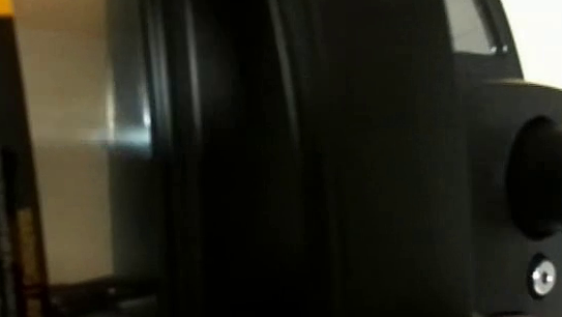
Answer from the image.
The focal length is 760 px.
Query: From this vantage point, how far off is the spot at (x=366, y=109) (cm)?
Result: approximately 12.7 cm
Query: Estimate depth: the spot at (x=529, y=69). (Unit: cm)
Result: approximately 50.0 cm
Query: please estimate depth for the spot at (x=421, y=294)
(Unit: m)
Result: approximately 0.129 m
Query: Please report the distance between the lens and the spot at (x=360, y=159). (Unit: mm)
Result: approximately 126 mm
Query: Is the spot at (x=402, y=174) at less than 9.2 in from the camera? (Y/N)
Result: Y
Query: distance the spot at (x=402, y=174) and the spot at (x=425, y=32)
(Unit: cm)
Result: approximately 2.5 cm
